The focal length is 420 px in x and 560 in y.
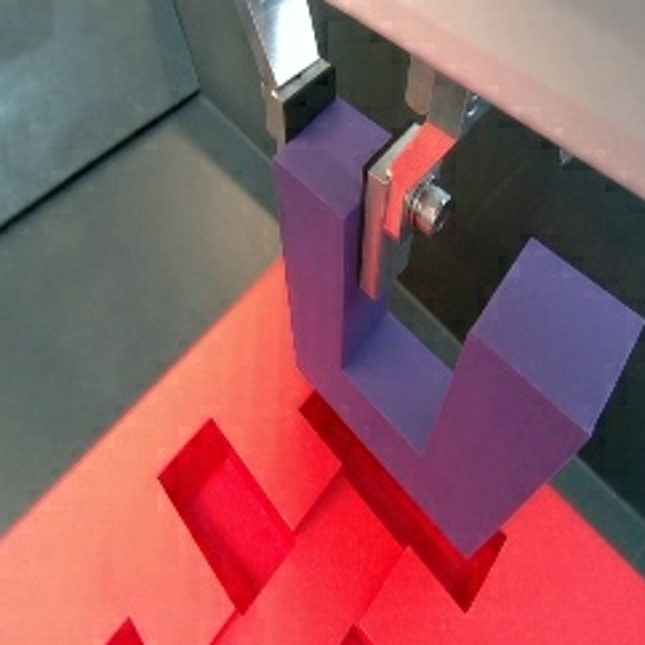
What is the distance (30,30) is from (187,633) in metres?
0.381

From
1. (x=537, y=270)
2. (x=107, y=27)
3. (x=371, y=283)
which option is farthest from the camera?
(x=107, y=27)

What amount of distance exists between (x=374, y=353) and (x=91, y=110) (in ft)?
1.102

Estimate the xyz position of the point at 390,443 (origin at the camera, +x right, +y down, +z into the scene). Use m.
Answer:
(0.029, 0.038, 0.176)

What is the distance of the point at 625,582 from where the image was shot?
0.183 m

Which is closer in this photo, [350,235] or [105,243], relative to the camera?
[350,235]

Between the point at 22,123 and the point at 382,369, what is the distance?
1.161 feet

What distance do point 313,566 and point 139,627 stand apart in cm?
7.7

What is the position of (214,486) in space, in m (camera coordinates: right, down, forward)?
(-0.063, 0.072, 0.243)

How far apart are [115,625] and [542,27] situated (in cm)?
21.1

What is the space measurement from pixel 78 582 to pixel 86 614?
0.011m

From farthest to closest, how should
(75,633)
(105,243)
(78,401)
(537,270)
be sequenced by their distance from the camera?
(105,243) → (78,401) → (75,633) → (537,270)

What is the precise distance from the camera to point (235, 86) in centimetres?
37.1

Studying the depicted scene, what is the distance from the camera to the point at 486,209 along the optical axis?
25.6 centimetres

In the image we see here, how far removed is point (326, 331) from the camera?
0.169 metres

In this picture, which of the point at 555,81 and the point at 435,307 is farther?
the point at 435,307

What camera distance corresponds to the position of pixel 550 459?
0.349 ft

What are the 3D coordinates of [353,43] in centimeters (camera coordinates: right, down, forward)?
(2.1, -14.2, 27.9)

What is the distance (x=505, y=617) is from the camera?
17.7cm

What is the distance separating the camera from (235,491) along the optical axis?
244mm

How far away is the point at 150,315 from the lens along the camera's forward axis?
30.7cm

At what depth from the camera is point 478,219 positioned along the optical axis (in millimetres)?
262

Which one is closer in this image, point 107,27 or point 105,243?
point 105,243
